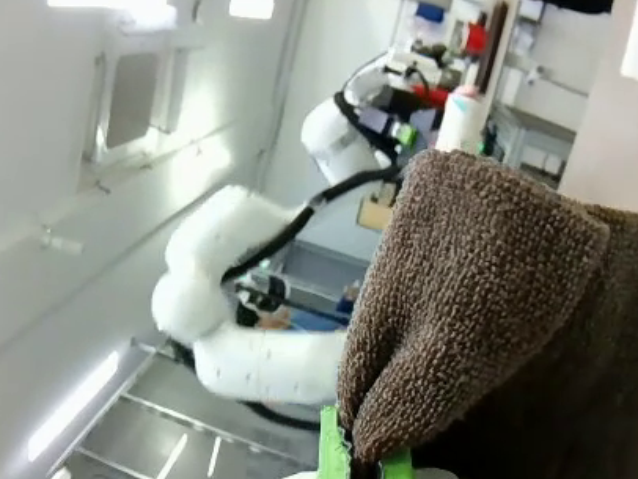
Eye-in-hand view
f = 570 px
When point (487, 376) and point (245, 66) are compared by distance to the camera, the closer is point (487, 376).
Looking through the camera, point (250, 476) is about 3.3 m away.
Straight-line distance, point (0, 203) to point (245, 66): 2.8 m.
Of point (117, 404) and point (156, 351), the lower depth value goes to point (117, 404).
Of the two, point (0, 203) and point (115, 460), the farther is point (115, 460).
